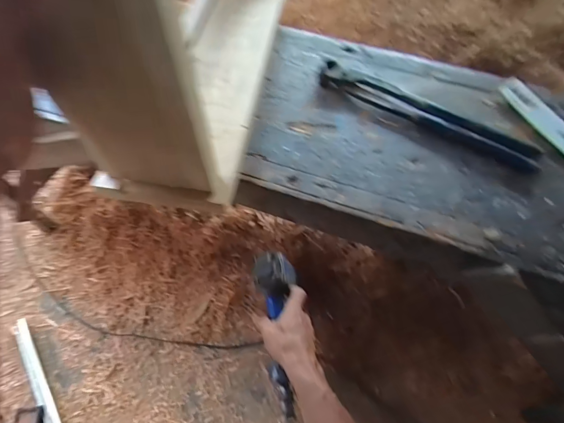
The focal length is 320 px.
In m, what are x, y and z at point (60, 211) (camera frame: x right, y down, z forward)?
(-0.524, 0.000, 0.765)

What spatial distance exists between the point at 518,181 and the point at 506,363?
0.406 metres

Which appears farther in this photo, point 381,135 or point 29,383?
point 29,383

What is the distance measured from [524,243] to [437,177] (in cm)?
9.3

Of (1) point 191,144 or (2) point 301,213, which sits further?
(2) point 301,213

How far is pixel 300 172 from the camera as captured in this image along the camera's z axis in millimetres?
318

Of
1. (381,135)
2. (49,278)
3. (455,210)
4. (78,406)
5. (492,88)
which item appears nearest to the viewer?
(455,210)

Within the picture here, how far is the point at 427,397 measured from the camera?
0.618 meters

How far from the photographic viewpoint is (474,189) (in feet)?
1.031

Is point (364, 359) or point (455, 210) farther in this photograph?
point (364, 359)

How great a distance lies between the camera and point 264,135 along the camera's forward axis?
0.342 m

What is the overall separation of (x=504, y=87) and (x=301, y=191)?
0.973 feet

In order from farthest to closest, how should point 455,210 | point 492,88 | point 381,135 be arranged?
point 492,88, point 381,135, point 455,210

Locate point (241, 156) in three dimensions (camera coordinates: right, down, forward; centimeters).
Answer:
(-3.9, -5.3, 31.0)

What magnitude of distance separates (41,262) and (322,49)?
2.510ft

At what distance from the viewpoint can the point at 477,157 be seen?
1.089ft

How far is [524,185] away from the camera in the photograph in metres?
0.323

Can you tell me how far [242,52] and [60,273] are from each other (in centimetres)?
66.7

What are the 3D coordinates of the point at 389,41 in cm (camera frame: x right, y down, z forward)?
(24.1, -38.2, 72.6)

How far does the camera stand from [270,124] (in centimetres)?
35.0

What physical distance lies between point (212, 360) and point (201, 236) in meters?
0.253

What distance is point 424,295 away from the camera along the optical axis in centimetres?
65.1

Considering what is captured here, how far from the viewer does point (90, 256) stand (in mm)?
751
